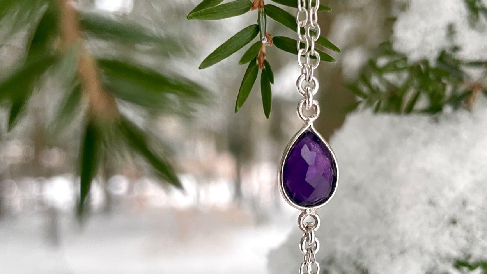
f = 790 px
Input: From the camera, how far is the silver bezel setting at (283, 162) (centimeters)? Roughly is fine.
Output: About 12 cm
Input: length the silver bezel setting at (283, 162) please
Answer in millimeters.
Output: About 14 mm
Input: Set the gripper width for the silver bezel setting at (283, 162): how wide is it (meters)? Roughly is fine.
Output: About 0.01 m
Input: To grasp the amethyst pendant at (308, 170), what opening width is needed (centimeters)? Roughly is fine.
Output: About 1 cm
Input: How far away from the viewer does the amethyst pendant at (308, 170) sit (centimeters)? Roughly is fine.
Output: About 12 cm
